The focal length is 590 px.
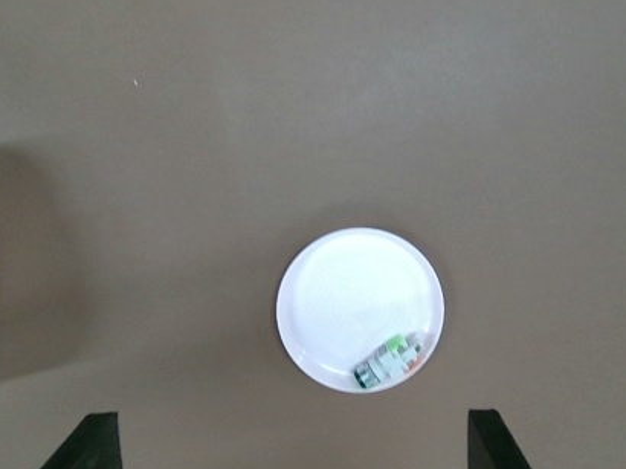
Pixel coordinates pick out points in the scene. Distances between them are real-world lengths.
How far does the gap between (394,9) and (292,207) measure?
24.0cm

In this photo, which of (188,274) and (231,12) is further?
(188,274)

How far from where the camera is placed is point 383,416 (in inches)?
27.05

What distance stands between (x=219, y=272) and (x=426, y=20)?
358mm

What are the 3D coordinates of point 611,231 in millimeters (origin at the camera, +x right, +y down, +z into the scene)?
(335, -3, 650)

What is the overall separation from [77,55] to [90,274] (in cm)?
24.0

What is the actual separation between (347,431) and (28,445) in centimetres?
37.0

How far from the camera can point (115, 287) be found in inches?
26.51

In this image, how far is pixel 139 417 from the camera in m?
0.694

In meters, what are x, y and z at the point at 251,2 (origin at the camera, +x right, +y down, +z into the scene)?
(-0.066, -0.249, 0.623)

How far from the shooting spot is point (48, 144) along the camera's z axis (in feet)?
2.138

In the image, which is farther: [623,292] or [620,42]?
[623,292]

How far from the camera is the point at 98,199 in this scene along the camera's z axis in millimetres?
659

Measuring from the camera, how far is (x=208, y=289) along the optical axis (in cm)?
67.1

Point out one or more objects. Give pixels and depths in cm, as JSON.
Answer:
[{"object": "component", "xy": [391, 362], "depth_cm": 65.3}]

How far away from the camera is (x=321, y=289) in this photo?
66.2cm

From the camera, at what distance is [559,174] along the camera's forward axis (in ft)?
2.106
